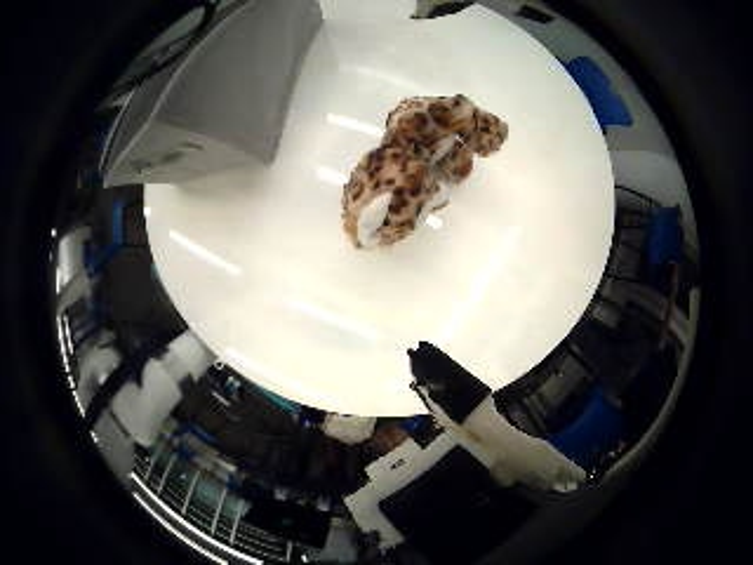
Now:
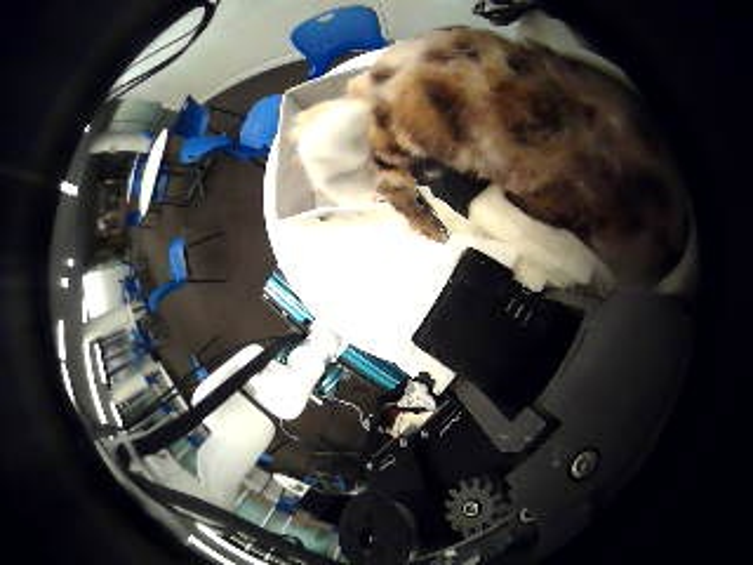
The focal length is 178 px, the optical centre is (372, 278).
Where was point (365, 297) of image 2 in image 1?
[224, 302]
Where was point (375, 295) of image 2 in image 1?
[235, 301]
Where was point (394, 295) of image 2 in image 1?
[261, 306]
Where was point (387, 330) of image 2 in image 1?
[259, 356]
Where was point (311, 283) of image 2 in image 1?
[172, 269]
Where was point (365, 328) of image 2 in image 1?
[232, 346]
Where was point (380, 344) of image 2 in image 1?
[254, 371]
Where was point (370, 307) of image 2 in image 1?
[232, 318]
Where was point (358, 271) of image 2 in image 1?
[213, 259]
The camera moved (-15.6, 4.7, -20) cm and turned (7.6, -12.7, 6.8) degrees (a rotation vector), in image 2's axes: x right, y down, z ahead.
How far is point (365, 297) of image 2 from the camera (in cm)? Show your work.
Same point in image 1: (224, 302)
Lens distortion: too large to triangulate
Estimated depth ≈ 47.2 cm
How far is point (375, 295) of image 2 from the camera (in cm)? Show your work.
Same point in image 1: (235, 301)
Lens distortion: too large to triangulate
Estimated depth ≈ 46.5 cm
